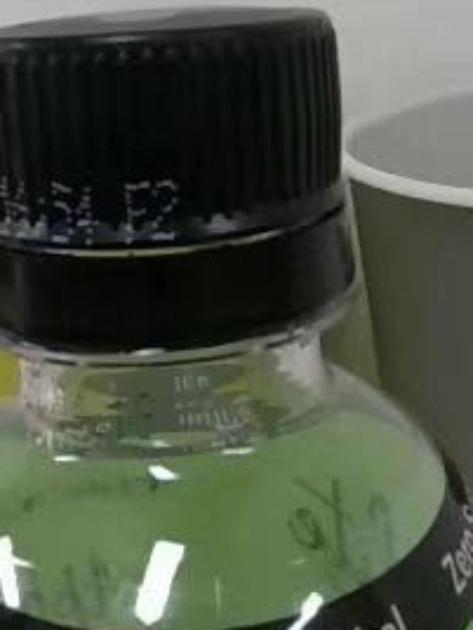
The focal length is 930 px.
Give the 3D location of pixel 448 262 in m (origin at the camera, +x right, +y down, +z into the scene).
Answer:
(0.058, -0.014, 0.258)

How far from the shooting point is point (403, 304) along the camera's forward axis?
0.936 ft

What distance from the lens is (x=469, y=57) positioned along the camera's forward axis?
0.41m

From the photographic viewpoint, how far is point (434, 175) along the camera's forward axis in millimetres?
379

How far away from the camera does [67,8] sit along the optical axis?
1.477 feet

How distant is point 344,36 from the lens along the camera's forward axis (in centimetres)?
42.1

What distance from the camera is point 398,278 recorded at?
11.12 inches

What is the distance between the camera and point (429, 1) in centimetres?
40.5

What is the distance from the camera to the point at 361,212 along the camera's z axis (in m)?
0.29

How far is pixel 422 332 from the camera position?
28.2 cm
